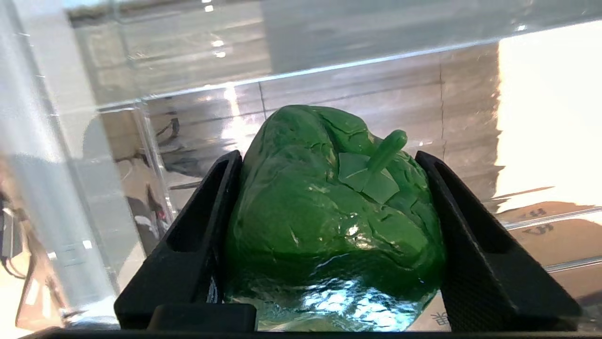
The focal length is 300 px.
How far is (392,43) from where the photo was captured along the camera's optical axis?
0.781 ft

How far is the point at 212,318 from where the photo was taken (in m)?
0.06

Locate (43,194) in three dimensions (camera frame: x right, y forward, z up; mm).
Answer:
(-125, 145, -11)

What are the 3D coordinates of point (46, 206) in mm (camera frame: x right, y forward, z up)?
(-124, 146, -17)

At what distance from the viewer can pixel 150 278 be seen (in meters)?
0.07

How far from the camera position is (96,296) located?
0.15 meters

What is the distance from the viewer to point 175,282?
0.07 meters

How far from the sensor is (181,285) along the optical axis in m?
0.07

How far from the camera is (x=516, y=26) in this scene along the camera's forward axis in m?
0.24

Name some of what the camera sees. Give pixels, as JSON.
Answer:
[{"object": "bell pepper", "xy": [330, 212]}]

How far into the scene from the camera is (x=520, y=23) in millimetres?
239
